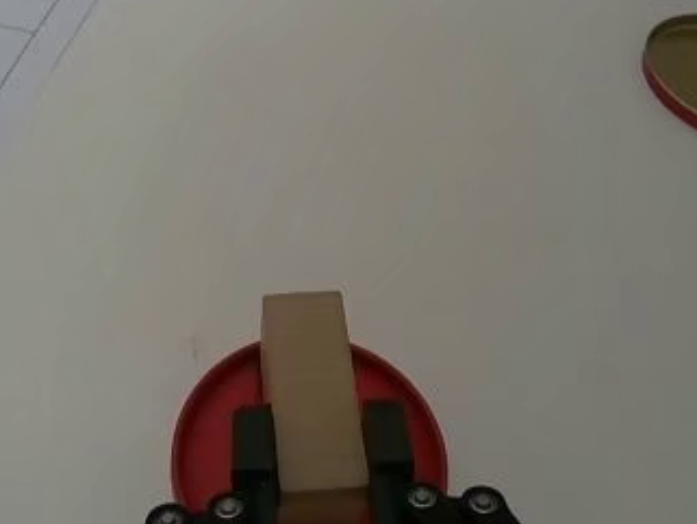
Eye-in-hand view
Distance of the surface at (541,153) relative to the surface at (600,83)? Reply in plain English.
Close to 3.9 cm.
How far off is the surface at (235,338) from whoever took this picture? Reply in plain English.
About 21.7 cm.
Find the distance between the surface at (600,83) and the camera. Reply in plain English.
28.4 cm from the camera.
Estimate the real-world distance between the surface at (417,238) and the surface at (244,172). Reply in plain English.
approx 5.3 cm
